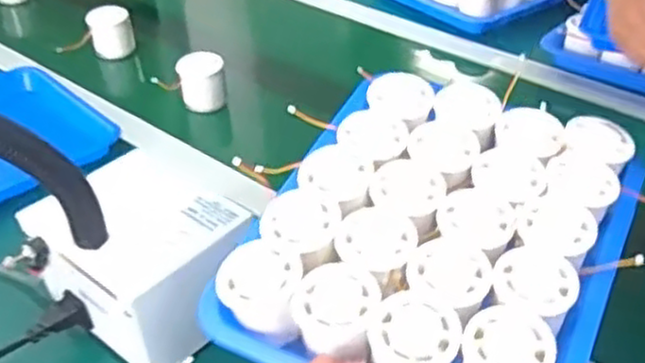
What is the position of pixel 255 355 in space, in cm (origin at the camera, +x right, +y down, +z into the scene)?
(-4.8, 12.4, 52.0)

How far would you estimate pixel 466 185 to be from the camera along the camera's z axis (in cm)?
56.8

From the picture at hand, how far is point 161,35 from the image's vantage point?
1532 millimetres

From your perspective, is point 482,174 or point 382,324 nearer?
point 382,324

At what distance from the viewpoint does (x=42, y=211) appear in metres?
0.63

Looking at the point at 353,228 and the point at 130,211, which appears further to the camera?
the point at 130,211

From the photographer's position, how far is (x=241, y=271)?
0.50 metres

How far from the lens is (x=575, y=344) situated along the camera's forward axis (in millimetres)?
485

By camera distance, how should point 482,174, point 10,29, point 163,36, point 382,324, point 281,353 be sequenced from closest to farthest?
point 382,324
point 281,353
point 482,174
point 10,29
point 163,36

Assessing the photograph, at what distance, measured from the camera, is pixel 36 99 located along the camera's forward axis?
3.252 feet

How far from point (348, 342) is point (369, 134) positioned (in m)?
0.20

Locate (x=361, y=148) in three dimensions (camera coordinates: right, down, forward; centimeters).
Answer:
(3.1, -2.6, 59.1)

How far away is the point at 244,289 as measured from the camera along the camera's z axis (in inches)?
19.37

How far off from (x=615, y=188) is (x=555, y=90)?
18.25 inches

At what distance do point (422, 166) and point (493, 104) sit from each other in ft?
0.34

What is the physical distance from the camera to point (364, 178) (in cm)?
56.8

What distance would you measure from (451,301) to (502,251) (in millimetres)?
62

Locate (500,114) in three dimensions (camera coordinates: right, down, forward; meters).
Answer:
(0.153, -0.057, 0.624)

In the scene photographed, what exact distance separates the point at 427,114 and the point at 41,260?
34.7cm

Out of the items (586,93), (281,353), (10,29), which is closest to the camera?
(281,353)

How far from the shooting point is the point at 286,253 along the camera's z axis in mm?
513

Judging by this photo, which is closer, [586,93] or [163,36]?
[586,93]

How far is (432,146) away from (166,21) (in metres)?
1.06
